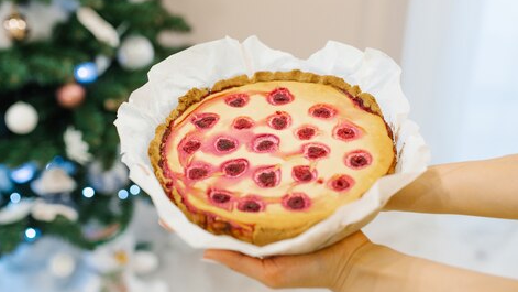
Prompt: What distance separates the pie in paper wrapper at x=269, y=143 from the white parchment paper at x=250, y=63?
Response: about 13.6cm

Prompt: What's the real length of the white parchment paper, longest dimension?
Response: about 35.1cm

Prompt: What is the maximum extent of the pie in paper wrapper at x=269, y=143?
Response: about 32.6cm

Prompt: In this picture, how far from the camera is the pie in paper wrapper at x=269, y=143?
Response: about 80.5cm

